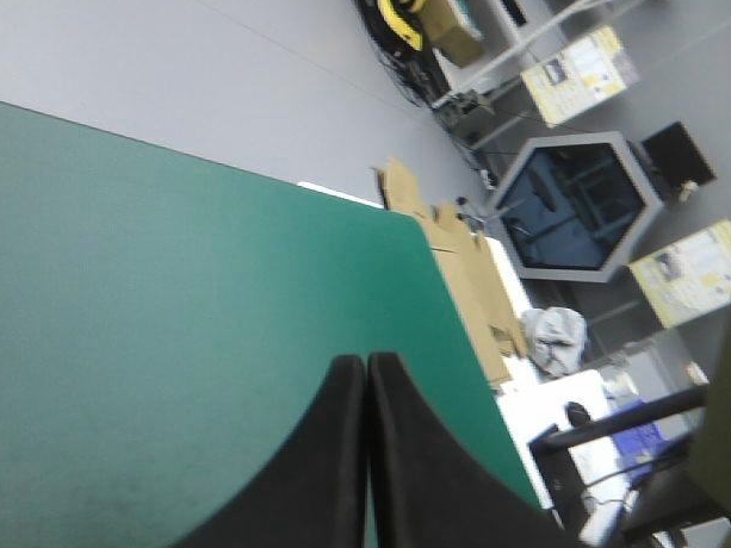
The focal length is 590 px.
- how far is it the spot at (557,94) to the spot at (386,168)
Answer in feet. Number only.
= 7.1
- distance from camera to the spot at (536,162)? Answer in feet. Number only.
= 10.0
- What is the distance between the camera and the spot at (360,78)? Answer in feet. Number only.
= 9.1
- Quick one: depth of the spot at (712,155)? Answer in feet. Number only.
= 9.6
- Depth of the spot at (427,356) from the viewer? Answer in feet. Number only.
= 2.6
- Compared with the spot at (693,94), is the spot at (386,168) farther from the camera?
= Nope.
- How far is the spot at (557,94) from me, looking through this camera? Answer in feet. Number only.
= 10.4
